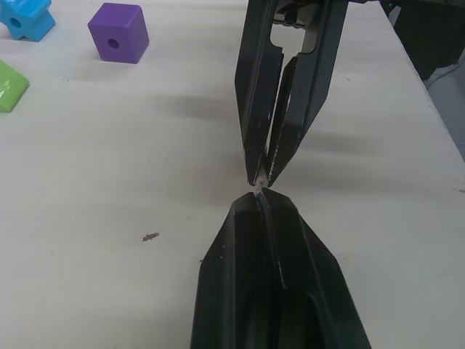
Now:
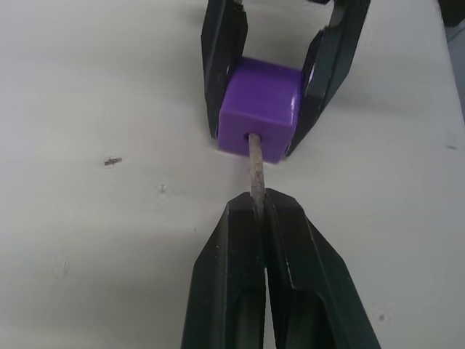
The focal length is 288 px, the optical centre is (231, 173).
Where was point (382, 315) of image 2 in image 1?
out of view
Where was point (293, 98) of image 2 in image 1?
moved
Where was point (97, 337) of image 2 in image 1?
out of view
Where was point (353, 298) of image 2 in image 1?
on the gripper
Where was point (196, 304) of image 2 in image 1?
on the gripper
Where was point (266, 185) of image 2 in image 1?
hidden
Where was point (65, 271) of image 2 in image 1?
out of view
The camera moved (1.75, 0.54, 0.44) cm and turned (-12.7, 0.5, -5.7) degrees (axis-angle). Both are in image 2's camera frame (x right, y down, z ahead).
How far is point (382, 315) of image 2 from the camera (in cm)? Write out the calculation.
In image 1: out of view, so can't triangulate
Depth by eye ≈ 10.3 cm
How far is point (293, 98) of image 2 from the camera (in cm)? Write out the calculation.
In image 1: it moved, so can't triangulate
Depth by eye ≈ 11.0 cm
